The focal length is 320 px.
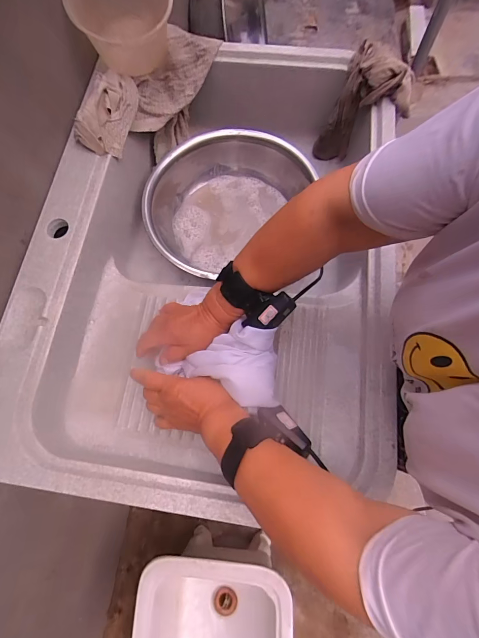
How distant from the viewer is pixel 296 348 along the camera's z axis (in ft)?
1.574

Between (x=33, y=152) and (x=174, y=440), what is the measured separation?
49.2 centimetres

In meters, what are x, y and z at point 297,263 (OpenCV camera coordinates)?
(0.066, -0.063, 0.367)

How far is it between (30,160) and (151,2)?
0.360 meters

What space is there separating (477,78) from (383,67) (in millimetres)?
1613

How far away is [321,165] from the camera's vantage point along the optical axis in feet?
2.479

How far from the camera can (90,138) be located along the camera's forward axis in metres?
0.519

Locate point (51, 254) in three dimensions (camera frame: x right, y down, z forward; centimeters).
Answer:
(-29.0, -10.0, 49.0)

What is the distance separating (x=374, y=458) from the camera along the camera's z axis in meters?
0.403

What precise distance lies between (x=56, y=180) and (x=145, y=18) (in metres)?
0.356

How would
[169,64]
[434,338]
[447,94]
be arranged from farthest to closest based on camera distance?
[447,94], [169,64], [434,338]

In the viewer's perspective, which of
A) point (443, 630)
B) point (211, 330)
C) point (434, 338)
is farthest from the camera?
point (211, 330)

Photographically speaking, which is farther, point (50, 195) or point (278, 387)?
point (50, 195)

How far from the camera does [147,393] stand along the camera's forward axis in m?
0.423

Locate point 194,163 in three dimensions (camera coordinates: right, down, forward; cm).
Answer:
(-10.0, -34.8, 71.2)

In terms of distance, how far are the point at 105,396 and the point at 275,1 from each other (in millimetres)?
2124

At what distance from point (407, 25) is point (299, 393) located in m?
2.257

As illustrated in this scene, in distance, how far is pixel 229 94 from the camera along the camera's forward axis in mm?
647

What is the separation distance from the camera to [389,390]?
422 mm

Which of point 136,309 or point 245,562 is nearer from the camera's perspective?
point 136,309

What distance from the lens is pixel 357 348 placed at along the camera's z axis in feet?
1.535

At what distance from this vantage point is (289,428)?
14.62 inches

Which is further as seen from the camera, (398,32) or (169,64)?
(398,32)
